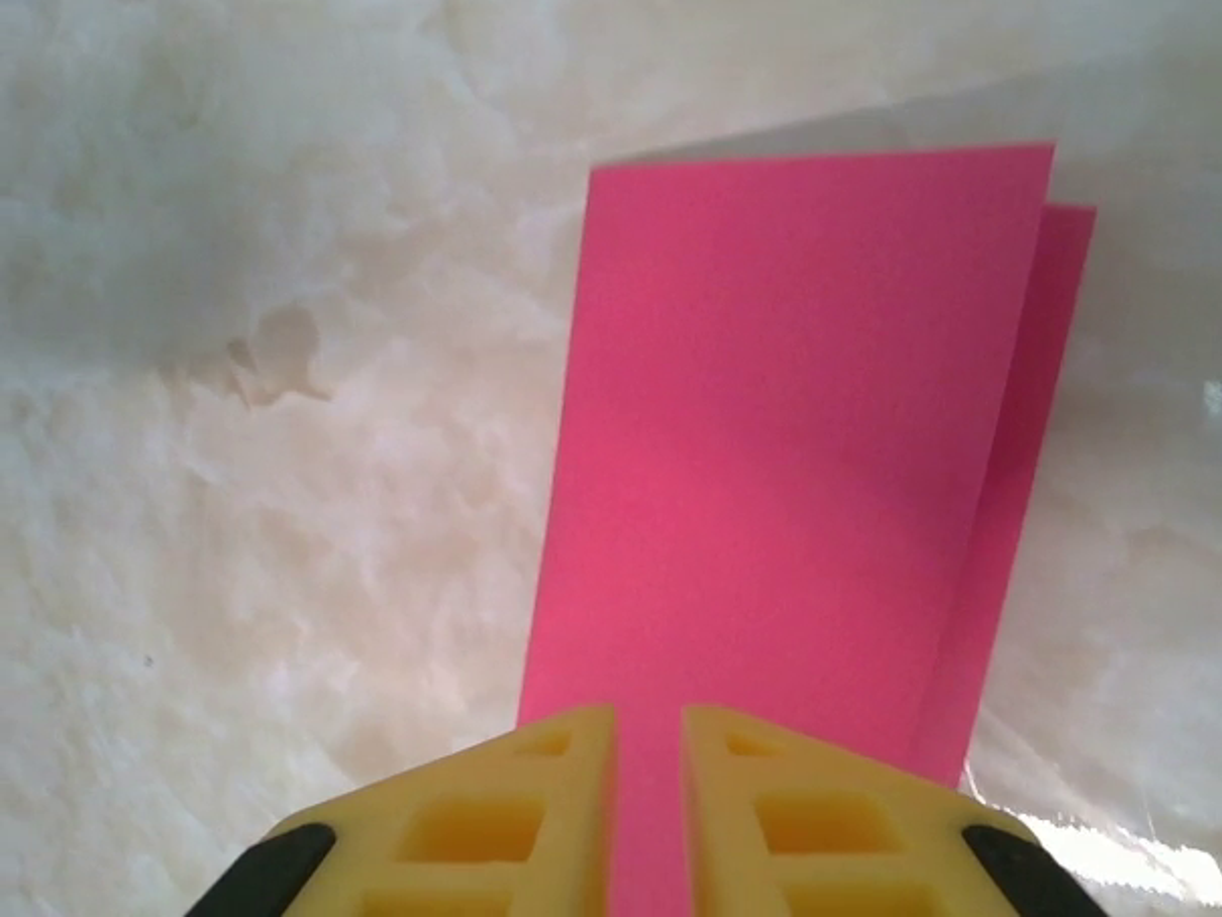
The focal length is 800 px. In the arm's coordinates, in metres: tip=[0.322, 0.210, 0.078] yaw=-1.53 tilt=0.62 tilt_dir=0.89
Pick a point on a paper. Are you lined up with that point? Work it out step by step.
Paper: at (786, 433)
Going straight down, the gripper lands at: (811, 608)
Offset right in the image ≈ -0.005 m
Offset up in the image ≈ 0.033 m
Image right, in the arm's axes = (cos(yaw), sin(yaw)) = (cos(-1.53), sin(-1.53)) = (0.041, -0.999)
Image up, in the arm's axes = (-sin(yaw), cos(yaw)) = (0.999, 0.041)
Move = offset right × image right + offset up × image up = -0.005 × (0.041, -0.999) + 0.033 × (0.999, 0.041) = (0.033, 0.006) m
Target = tip + move = (0.322, 0.210) + (0.033, 0.006) = (0.355, 0.216) m
Length of the move = √(0.033² + 0.006²) = 0.034 m
Lined up (within 0.02 m)? 0.034 ≥ 0.02, so no
